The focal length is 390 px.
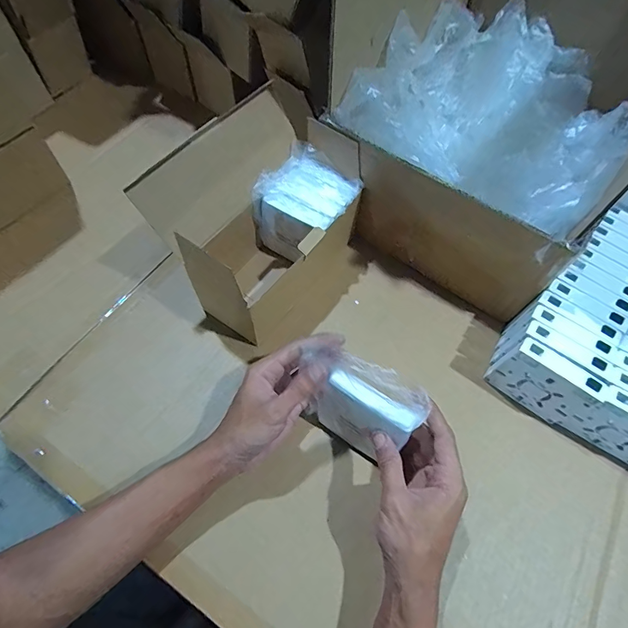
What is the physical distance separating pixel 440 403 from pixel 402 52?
405mm

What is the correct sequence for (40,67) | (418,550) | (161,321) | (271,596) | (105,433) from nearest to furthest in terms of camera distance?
(418,550) < (271,596) < (105,433) < (161,321) < (40,67)

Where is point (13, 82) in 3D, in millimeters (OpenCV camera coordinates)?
(-454, -351, 597)

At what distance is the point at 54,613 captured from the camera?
1.002 ft

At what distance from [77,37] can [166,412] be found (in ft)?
2.188

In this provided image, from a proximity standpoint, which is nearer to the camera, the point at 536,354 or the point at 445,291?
the point at 536,354

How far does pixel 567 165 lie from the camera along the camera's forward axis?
0.456 meters

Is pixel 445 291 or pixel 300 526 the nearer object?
pixel 300 526

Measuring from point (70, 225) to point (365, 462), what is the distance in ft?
1.762

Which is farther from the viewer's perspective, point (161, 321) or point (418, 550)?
point (161, 321)

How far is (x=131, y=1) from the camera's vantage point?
596 mm

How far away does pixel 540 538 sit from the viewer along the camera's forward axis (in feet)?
1.303

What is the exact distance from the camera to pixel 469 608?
0.363 meters

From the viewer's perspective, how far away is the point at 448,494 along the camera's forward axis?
326 millimetres

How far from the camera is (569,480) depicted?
1.383 ft

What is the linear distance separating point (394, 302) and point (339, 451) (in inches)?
8.05

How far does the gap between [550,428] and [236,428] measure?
347mm

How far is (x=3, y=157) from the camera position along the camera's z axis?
47.8 cm

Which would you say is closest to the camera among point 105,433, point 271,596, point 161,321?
point 271,596

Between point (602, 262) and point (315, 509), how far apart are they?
41.5 centimetres

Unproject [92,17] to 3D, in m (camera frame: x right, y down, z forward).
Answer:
(-0.373, -0.500, 0.665)

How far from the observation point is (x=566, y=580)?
1.246 ft

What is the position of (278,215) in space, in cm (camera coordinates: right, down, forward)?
(-4.4, -12.0, 48.3)
